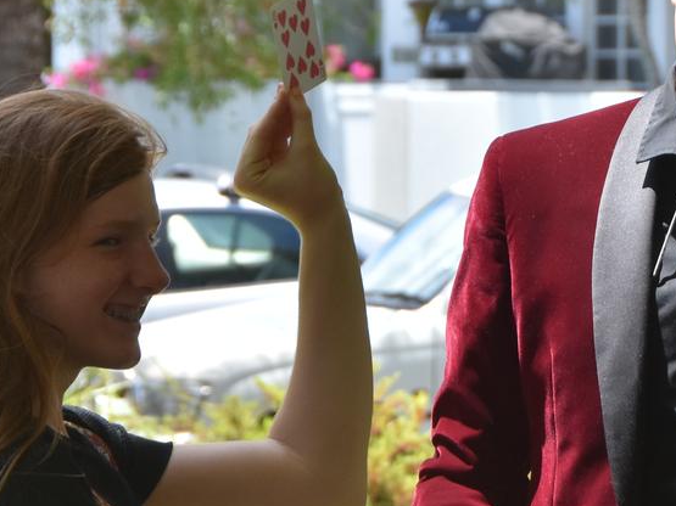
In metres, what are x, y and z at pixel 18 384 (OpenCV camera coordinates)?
(-0.33, 0.14, 2.03)

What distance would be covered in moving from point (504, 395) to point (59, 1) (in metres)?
14.9

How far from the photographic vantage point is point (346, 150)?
18475 millimetres

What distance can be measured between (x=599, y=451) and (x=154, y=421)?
438 centimetres

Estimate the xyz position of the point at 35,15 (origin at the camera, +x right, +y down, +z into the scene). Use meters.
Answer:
(-1.19, -0.94, 7.66)

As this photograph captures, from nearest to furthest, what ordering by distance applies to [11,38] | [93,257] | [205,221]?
[93,257] → [11,38] → [205,221]

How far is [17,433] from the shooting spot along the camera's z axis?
2005 millimetres

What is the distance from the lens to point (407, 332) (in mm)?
8110

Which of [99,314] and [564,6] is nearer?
[99,314]

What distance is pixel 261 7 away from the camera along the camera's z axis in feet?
45.3

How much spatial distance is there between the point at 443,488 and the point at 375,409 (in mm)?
4245

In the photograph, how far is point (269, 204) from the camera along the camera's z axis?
2326mm

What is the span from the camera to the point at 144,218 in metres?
2.13

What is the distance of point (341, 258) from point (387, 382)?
436 cm

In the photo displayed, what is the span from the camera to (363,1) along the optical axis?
23550 mm

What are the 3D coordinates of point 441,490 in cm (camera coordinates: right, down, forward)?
(14, 33, 263)

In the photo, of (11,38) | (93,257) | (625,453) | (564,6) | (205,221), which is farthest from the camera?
(564,6)

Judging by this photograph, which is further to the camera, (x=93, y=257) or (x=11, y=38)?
(x=11, y=38)

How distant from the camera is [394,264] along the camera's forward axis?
28.7ft

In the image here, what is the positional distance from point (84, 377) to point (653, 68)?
1112 centimetres

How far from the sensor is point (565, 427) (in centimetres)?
256

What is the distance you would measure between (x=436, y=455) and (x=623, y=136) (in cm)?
52

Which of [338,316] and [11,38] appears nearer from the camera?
[338,316]
